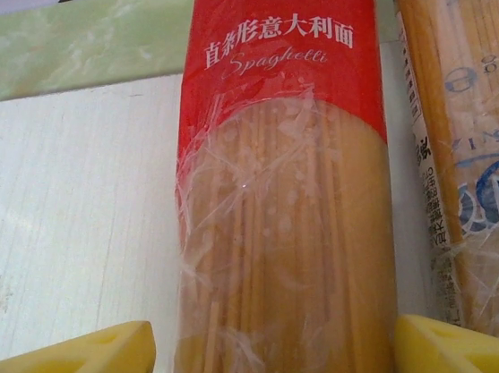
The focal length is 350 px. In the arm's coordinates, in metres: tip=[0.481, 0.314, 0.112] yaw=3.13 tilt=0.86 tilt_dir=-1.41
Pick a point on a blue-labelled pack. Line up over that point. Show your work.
Blue-labelled pack: at (480, 160)
Spot straight below the gripper: (274, 332)
Gap right in the picture ~ 0.062 m
Gap up in the picture ~ 0.045 m
Picture right, in the arm's axes = (cos(yaw), sin(yaw)) = (cos(3.13), sin(3.13)) = (-1.000, 0.012)
Picture up, in the arm's axes = (-sin(yaw), cos(yaw)) = (-0.012, -1.000)
Move = gap right * picture right + gap up * picture up = 0.062 * (-1.000, 0.012) + 0.045 * (-0.012, -1.000) = (-0.063, -0.044) m
New position = tip + move = (0.481, 0.314) + (-0.063, -0.044) = (0.418, 0.270) m
Distance to move = sqrt((-0.063)**2 + (-0.044)**2) = 0.077 m
Lined up already (within 0.02 m)? 0.077 >= 0.02, so no
